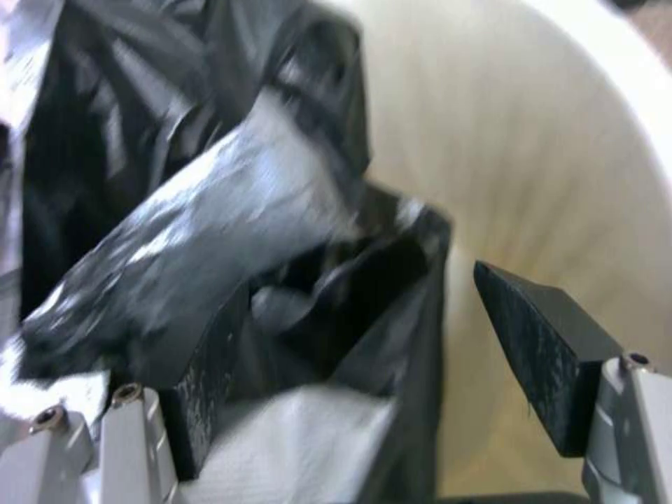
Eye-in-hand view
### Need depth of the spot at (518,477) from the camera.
Looks like 30.7 centimetres.

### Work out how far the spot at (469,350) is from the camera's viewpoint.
35.6 centimetres or so.

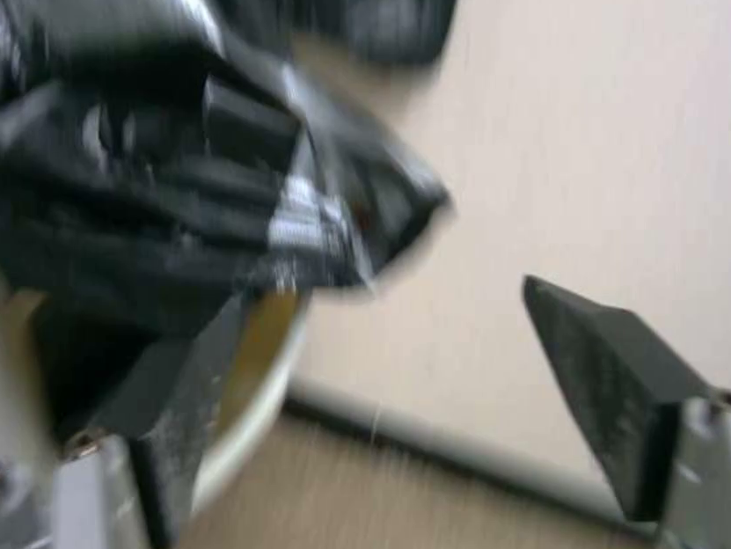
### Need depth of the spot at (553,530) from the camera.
Looks like 59.9 centimetres.

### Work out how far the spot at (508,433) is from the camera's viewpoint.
70.3 centimetres or so.

